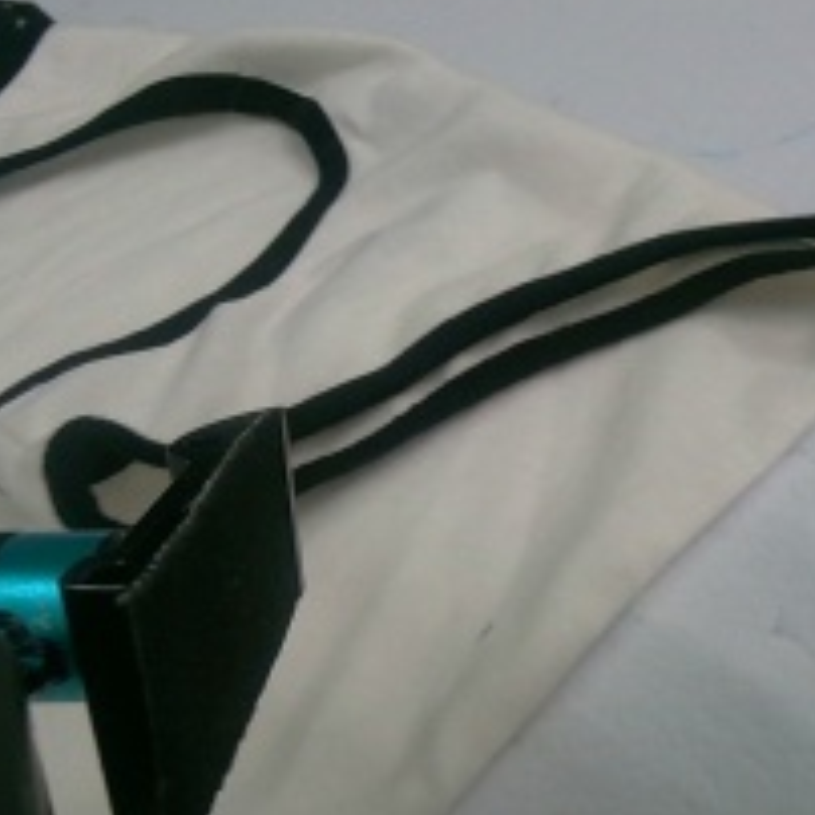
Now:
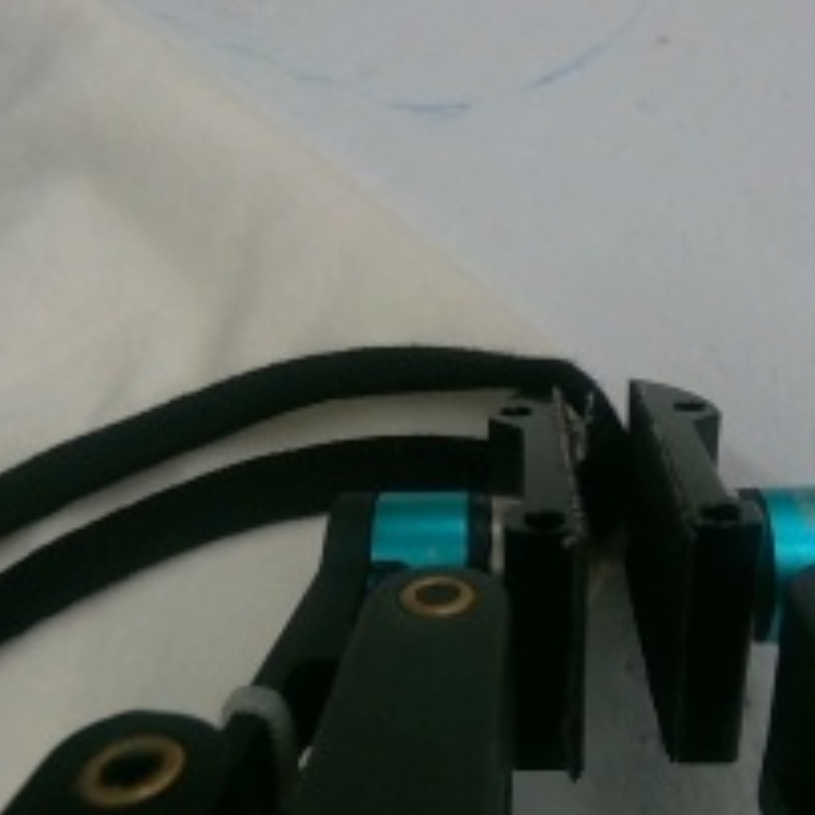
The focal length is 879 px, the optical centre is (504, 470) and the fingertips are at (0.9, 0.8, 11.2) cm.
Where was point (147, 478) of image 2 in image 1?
[588, 299]
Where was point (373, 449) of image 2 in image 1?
[735, 267]
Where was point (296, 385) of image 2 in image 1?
[689, 241]
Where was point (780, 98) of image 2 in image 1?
out of view
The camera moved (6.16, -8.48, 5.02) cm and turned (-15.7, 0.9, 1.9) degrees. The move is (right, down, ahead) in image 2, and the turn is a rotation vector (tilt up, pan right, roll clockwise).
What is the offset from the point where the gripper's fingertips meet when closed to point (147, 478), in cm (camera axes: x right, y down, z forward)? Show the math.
In image 1: (588, 299)
Lens distortion: small
Corrected for the turn = (588, 299) rotated by (15.7, -0.9, -1.9) degrees = (571, 25)
Disparity in y = 25 - 478 = -453 px
Pixels from centre = 25 - 470 = -445 px
Depth = (focal length * move down - pixels from centre * move ahead) / disparity = (879 * (-8.48) - (-445) * 5.02) / (-453) = (-7453.92 - (-2233.9)) / (-453) = -5220.02 / (-453) = 11.5 cm
Right of the camera = (x - centre x) * depth / focal length = (147 - 504) * 11.5 / 879 = -4.7 cm
Down from the camera = (y - centre y) * depth / focal length = (478 - 470) * 11.5 / 879 = 0.1 cm
Offset = (right, down, depth) - fingertips = (-4.7, 0.1, 11.5) - (0.9, 0.8, 11.2) = (-5.6, -0.7, 0.3) cm
Between the fingers? no
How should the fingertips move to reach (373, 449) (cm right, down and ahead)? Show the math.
In image 1: (735, 267)
Lens distortion: small
Corrected for the turn = (735, 267) rotated by (15.7, -0.9, -1.9) degrees = (733, -18)
Disparity in y = -18 - 449 = -467 px
Pixels from centre = -18 - 470 = -488 px
Depth = (focal length * move down - pixels from centre * move ahead) / disparity = (879 * (-8.48) - (-488) * 5.02) / (-467) = (-7453.92 - (-2449.76)) / (-467) = -5004.16 / (-467) = 10.7 cm
Right of the camera = (x - centre x) * depth / focal length = (373 - 504) * 10.7 / 879 = -1.6 cm
Down from the camera = (y - centre y) * depth / focal length = (449 - 470) * 10.7 / 879 = -0.3 cm
Offset = (right, down, depth) - fingertips = (-1.6, -0.3, 10.7) - (0.9, 0.8, 11.2) = (-2.5, -1.1, -0.5) cm
Between the fingers? maybe
